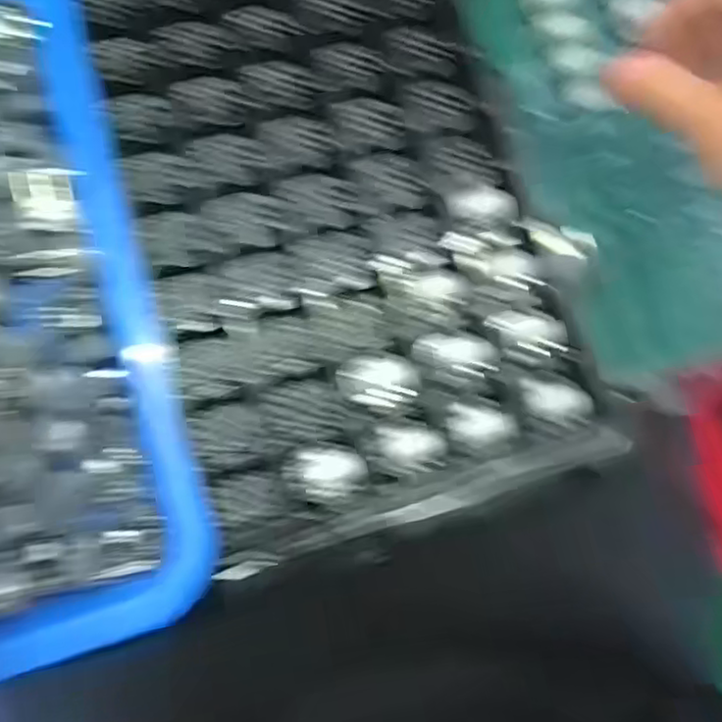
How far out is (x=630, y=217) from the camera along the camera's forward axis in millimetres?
361

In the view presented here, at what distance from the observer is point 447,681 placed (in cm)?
43.0

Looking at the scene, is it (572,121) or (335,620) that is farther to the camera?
(335,620)

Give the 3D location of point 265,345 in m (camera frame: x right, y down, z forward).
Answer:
(-0.045, -0.008, 0.316)

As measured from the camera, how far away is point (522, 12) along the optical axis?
0.355 meters

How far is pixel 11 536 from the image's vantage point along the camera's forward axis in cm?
28.7

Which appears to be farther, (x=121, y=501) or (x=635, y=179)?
(x=635, y=179)

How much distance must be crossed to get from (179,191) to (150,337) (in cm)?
7.1

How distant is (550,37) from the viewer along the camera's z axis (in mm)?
352

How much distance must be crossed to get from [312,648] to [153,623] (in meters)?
0.180

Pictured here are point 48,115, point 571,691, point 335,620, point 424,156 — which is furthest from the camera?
point 335,620

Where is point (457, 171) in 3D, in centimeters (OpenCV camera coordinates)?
(4.7, -9.4, 33.4)

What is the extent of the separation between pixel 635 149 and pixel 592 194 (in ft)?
0.097

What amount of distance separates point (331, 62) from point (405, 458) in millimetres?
201

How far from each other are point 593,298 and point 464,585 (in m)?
0.199

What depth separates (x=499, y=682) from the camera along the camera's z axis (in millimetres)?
423

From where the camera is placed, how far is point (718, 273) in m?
0.364

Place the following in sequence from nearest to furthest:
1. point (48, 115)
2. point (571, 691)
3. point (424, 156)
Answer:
point (48, 115) < point (424, 156) < point (571, 691)

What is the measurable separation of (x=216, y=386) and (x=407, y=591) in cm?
21.3

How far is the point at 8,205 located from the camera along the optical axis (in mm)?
290

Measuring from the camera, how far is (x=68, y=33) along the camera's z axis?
303mm

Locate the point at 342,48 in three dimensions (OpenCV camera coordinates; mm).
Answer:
(-9, -162, 339)
